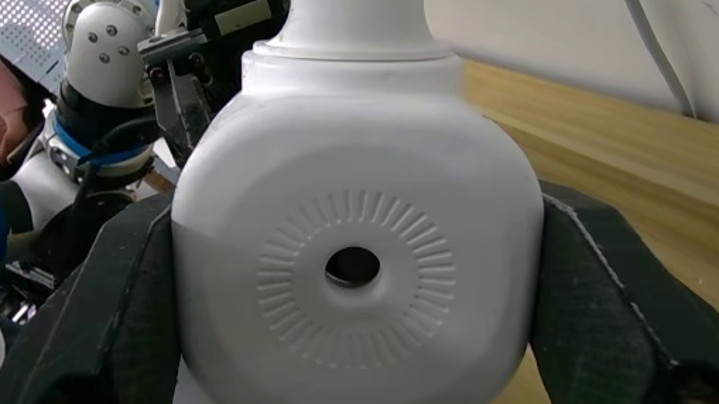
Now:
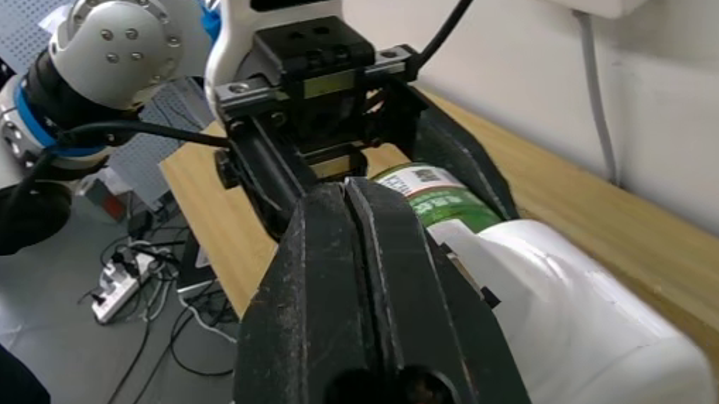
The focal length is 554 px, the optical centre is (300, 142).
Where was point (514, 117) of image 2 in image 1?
[570, 70]
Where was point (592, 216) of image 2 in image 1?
[670, 155]
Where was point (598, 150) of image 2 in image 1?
[663, 84]
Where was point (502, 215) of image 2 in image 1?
moved
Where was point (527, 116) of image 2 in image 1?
[582, 65]
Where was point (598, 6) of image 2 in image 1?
out of view
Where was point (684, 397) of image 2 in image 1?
moved
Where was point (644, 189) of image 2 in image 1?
out of view
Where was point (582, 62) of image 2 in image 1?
out of view
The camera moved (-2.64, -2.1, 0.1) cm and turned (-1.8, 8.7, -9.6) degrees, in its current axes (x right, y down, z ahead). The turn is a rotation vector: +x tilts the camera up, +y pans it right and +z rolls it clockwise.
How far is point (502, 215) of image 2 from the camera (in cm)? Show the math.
In image 1: it moved, so can't triangulate
Depth ≈ 15.3 cm
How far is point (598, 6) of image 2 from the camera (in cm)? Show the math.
In image 1: out of view, so can't triangulate
Depth ≈ 27.5 cm
